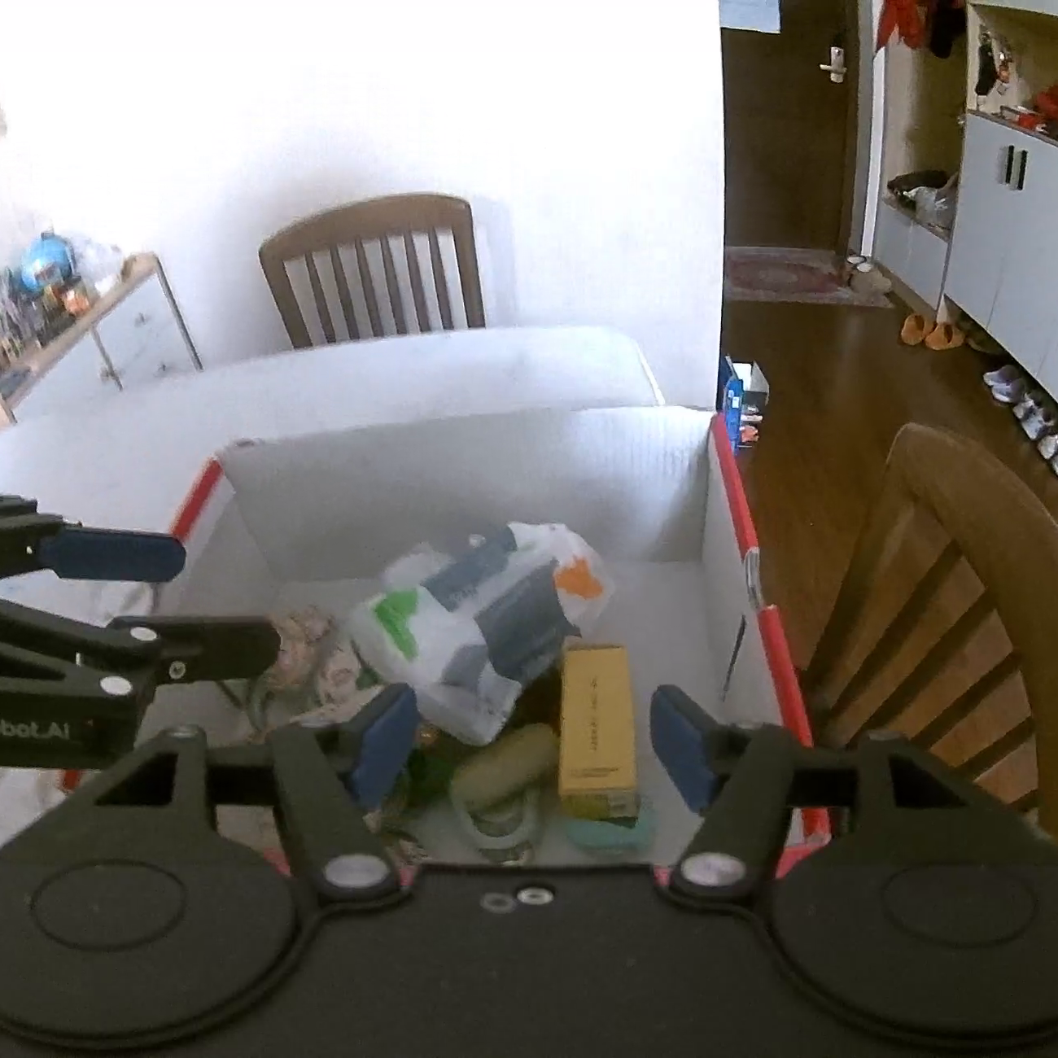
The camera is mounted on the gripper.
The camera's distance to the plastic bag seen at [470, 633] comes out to 24 centimeters.
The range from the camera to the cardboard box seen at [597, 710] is 24 centimeters.
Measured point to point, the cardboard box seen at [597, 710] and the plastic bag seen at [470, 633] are 6 centimeters apart.
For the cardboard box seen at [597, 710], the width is 3 centimeters.
